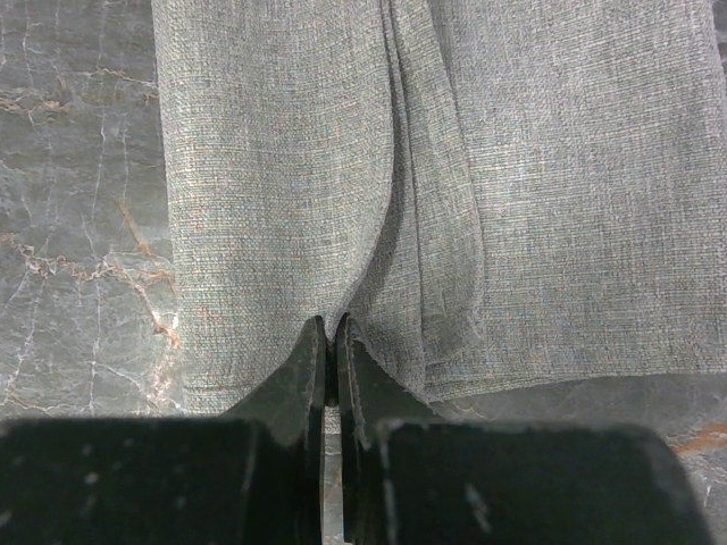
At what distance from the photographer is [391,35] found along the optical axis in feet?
0.503

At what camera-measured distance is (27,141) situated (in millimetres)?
160

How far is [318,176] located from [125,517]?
0.436 ft

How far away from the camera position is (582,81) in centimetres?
15.4

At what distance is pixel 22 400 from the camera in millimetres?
159

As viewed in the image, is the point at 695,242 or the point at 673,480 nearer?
the point at 673,480

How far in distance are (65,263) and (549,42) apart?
172 millimetres

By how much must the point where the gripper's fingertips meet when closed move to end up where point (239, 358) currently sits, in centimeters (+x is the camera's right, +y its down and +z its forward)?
(-2.9, 0.9, 0.1)

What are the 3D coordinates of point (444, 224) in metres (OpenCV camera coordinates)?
(0.025, -0.015, 0.154)

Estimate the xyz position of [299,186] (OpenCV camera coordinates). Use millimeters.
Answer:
(-20, -27, 154)

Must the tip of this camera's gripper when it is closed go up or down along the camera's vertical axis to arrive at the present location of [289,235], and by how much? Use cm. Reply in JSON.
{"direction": "up", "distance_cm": 2.9}

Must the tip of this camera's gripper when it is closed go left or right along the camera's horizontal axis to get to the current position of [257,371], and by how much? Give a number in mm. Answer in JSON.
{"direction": "left", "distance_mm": 24}

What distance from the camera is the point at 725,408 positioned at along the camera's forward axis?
6.11 inches

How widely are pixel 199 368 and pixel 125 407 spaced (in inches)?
1.31

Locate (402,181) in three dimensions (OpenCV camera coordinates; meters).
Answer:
(0.012, -0.028, 0.153)

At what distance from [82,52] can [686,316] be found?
21.0 cm

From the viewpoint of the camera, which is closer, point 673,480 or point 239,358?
point 673,480

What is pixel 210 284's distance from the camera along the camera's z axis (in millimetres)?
149

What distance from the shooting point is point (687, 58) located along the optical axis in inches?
5.86

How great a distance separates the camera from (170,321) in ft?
0.519

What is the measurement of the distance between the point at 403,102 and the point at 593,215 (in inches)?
2.66

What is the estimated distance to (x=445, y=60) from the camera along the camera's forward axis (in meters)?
0.156

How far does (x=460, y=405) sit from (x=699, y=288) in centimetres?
7.8

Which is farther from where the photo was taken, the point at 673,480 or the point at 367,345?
the point at 367,345

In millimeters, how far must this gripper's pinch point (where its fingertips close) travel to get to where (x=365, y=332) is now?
10
